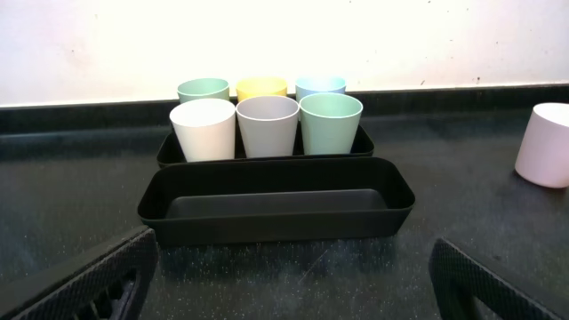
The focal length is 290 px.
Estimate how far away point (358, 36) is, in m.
0.484
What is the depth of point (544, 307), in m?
0.061
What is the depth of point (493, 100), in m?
0.552
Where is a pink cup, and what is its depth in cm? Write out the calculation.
Position in the image: (549, 145)
Edges: (541, 103), (541, 185)
Size in pixels = 185 - 103 = 82 px
Physical size ≈ 10.2 cm
Depth = focal length × physical size / size in pixels = 290 × 10.2 / 82 = 36.1 cm
